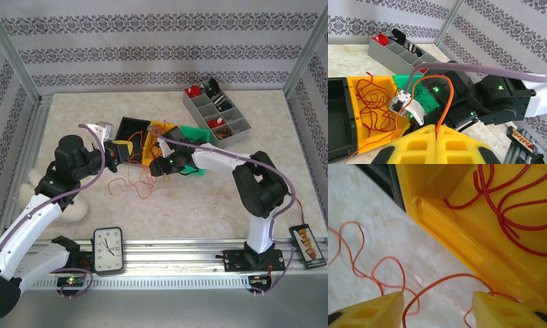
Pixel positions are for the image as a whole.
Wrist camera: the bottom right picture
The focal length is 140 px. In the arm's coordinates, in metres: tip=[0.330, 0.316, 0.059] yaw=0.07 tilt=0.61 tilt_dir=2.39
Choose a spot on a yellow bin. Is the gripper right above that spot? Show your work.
Yellow bin: at (471, 242)
Going straight down, the gripper lands at: (457, 281)
Gap right in the image ≈ 0.022 m
Gap up in the image ≈ 0.039 m
Image right, in the arm's axes = (cos(yaw), sin(yaw)) = (cos(0.07), sin(0.07)) = (0.998, 0.070)
Image up, in the arm's axes = (-sin(yaw), cos(yaw)) = (-0.070, 0.998)
Move = gap right * image right + gap up * image up = 0.022 * (0.998, 0.070) + 0.039 * (-0.070, 0.998) = (0.019, 0.040) m
New position = tip + move = (0.330, 0.316) + (0.019, 0.040) = (0.349, 0.356) m
Length of the move = sqrt(0.019^2 + 0.040^2) = 0.044 m
Lined up (within 0.02 m)? 0.044 >= 0.02, so no
